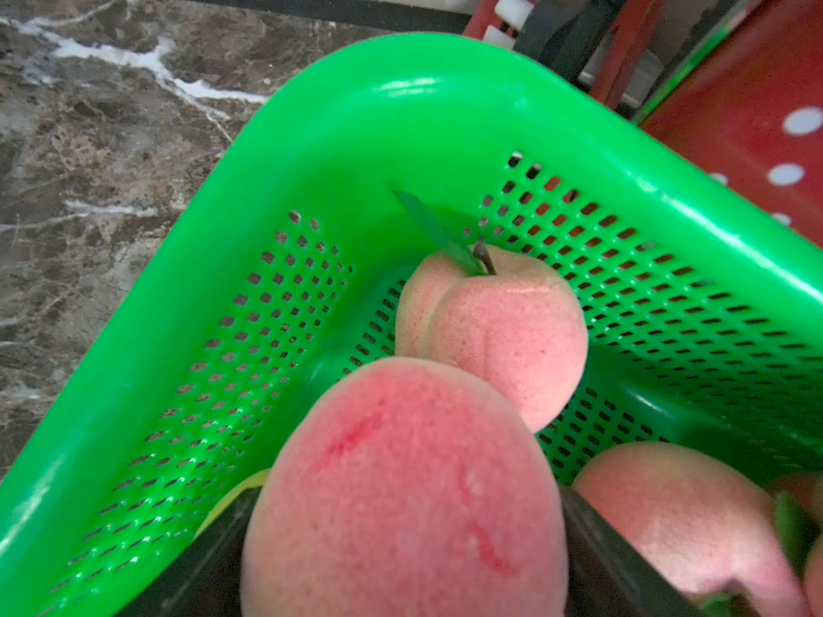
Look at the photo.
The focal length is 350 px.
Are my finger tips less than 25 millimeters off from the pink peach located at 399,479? nope
